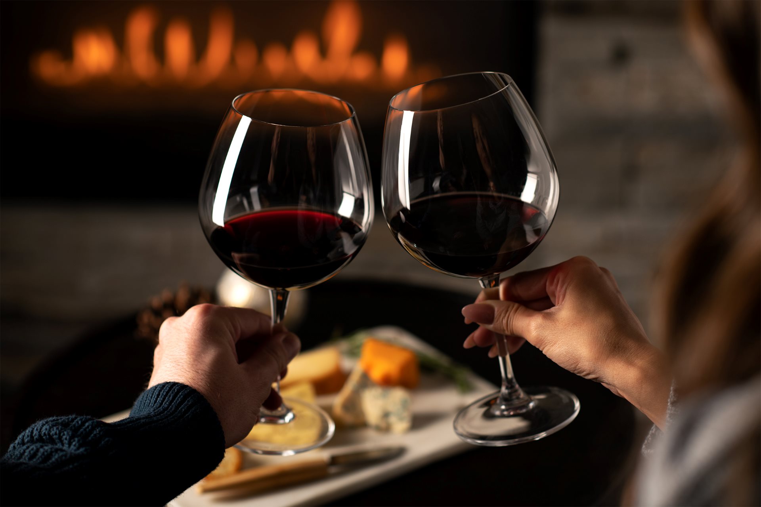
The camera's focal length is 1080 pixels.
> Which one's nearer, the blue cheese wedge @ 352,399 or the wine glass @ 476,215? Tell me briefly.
Looks like the wine glass.
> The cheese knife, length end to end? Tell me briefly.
0.154 m, roughly.
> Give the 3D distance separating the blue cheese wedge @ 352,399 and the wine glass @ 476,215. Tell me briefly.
~0.231 m
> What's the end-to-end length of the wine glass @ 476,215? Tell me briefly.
I make the wine glass @ 476,215 about 0.247 m.
